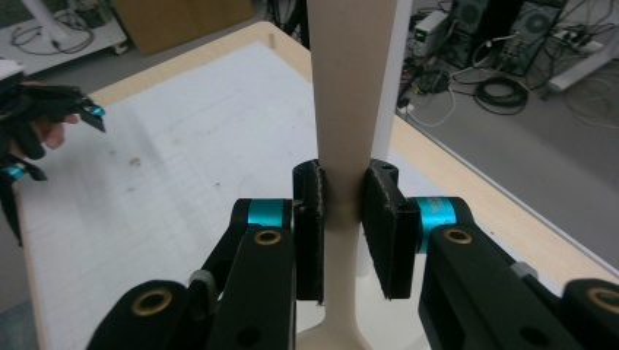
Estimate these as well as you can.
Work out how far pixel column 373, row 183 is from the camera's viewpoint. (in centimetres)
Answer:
9.5 cm, roughly.
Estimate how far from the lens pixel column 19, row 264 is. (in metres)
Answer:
About 1.132 m from the camera.
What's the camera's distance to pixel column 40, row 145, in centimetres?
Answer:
I'd estimate 43.5 cm.
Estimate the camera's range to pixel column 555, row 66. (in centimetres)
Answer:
153.6 cm, roughly.
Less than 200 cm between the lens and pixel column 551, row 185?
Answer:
Yes
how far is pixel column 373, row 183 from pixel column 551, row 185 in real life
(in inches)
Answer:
The distance is about 54.7 in.
